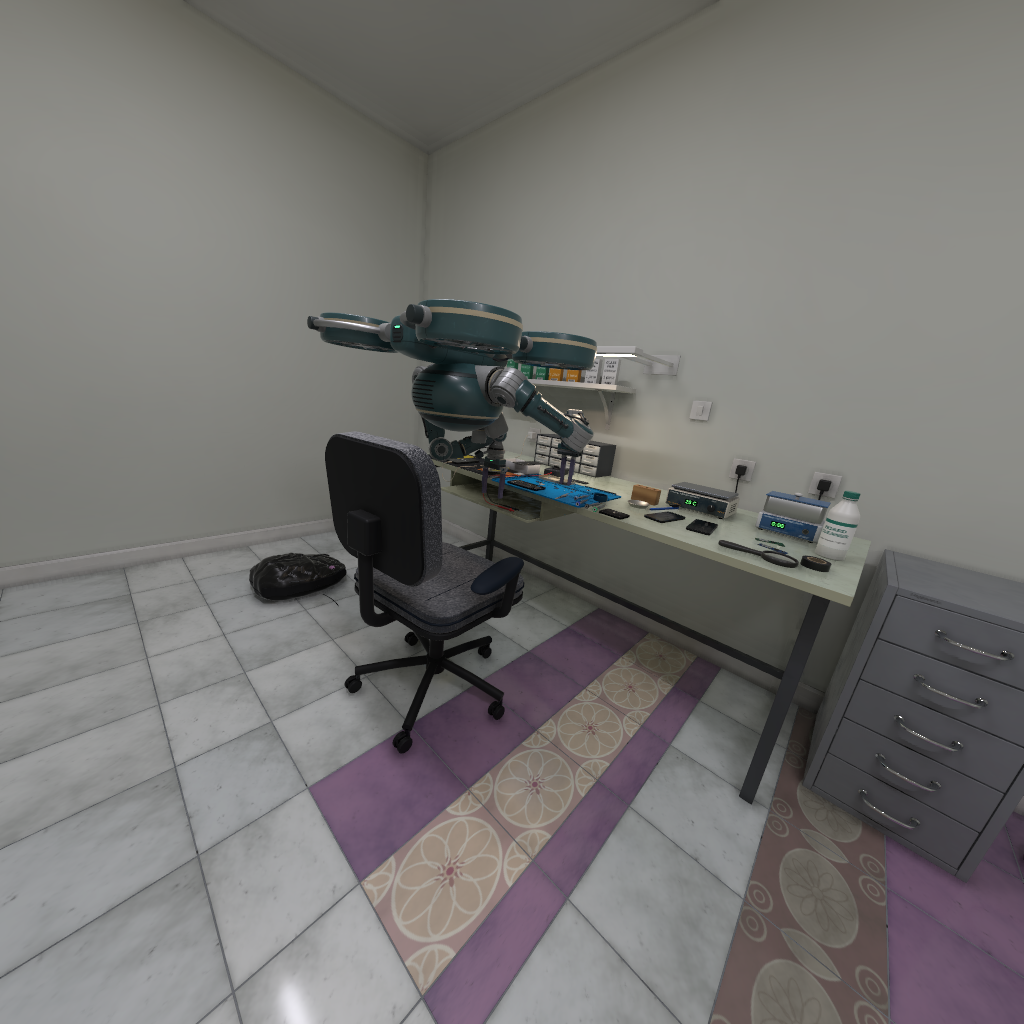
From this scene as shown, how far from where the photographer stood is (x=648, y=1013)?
2.412 ft

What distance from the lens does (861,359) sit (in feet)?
4.381

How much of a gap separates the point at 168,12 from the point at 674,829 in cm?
367.2

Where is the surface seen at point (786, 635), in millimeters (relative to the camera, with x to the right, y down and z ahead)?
(1138, 512, 1602)

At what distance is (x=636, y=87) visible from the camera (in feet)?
5.568

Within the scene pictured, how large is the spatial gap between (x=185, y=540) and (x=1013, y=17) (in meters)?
3.758

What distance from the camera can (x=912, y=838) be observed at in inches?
42.30

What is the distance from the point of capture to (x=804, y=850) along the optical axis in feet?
3.446

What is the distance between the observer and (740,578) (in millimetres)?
1690

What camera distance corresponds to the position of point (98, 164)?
1.658 m

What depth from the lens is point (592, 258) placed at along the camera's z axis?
1.945m

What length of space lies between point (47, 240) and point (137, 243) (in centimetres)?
29.3

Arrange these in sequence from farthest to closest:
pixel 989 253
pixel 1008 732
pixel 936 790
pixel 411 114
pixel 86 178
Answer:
pixel 411 114, pixel 86 178, pixel 989 253, pixel 936 790, pixel 1008 732

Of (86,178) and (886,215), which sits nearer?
(886,215)

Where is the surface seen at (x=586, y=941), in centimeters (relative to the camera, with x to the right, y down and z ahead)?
(15.9, 91.6, 82.4)

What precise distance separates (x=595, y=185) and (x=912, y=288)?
1.396 m

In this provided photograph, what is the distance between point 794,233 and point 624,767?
1.958 meters

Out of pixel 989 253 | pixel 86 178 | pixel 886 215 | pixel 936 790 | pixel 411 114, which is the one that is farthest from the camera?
pixel 411 114

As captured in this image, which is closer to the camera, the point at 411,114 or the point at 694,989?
the point at 694,989

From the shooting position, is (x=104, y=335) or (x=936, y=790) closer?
(x=936, y=790)

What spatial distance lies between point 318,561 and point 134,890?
1423 millimetres

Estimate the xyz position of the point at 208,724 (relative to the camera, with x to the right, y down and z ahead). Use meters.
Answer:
(-0.960, 0.672, 1.222)

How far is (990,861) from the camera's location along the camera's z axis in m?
1.075
